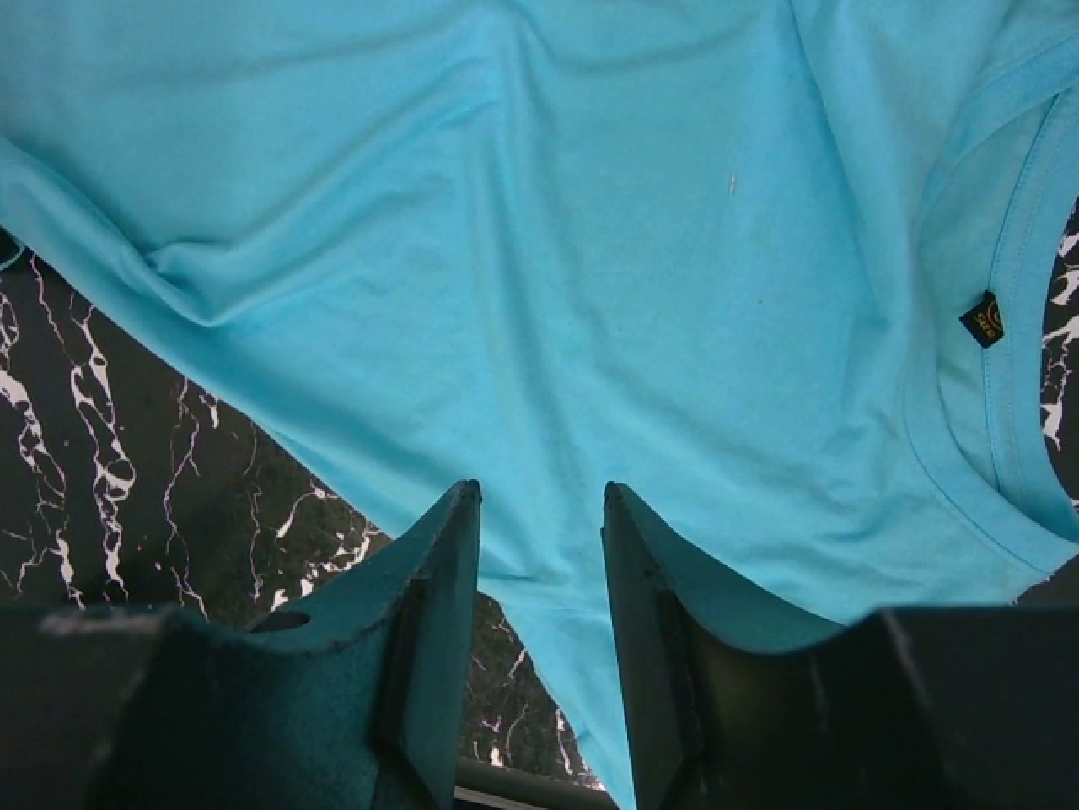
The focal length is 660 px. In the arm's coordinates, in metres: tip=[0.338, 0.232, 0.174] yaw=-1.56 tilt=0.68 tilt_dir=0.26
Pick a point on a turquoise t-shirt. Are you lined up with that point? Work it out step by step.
Turquoise t-shirt: pixel (542, 248)
Going straight down, the gripper lands at: (610, 380)
Error right in the picture ~ -0.031 m
Error up in the picture ~ 0.058 m
Picture right, in the arm's axes = (cos(yaw), sin(yaw)) = (cos(-1.56), sin(-1.56)) = (0.011, -1.000)
Picture up, in the arm's axes = (-sin(yaw), cos(yaw)) = (1.000, 0.011)
Move = error right * picture right + error up * picture up = -0.031 * (0.011, -1.000) + 0.058 * (1.000, 0.011) = (0.058, 0.032) m
Goal = tip + move = (0.338, 0.232) + (0.058, 0.032) = (0.396, 0.264) m
Distance to move = sqrt(0.058**2 + 0.032**2) = 0.066 m
Lined up (within 0.02 m)? 0.066 >= 0.02, so no
